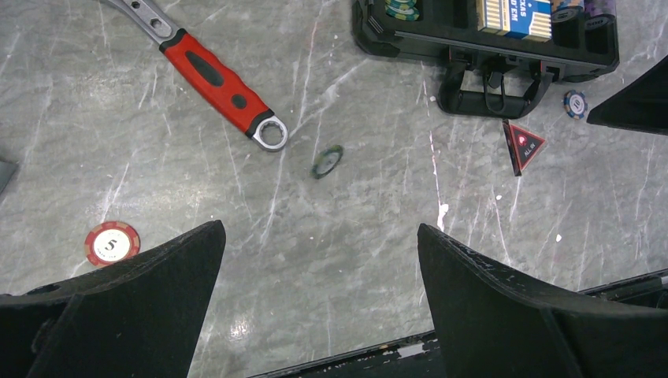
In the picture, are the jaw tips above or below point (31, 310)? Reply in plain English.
The jaw tips appear above point (31, 310) in the picture.
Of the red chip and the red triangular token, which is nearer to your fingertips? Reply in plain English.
From the fingertips, the nearer of the red chip and the red triangular token is the red chip.
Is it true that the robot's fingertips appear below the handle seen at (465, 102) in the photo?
Yes.
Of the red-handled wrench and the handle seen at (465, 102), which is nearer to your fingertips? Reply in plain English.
From the fingertips, the nearer of the red-handled wrench and the handle seen at (465, 102) is the red-handled wrench.
